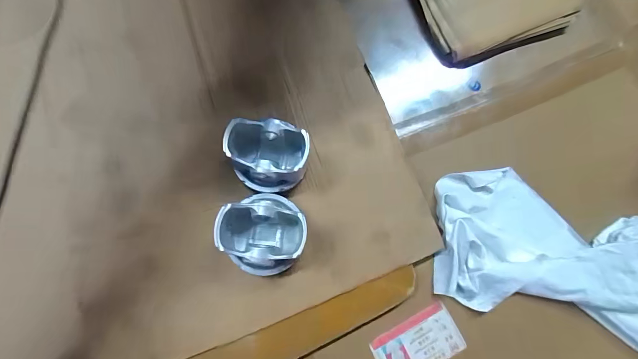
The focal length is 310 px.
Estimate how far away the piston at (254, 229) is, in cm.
30.1
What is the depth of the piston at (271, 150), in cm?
31.8
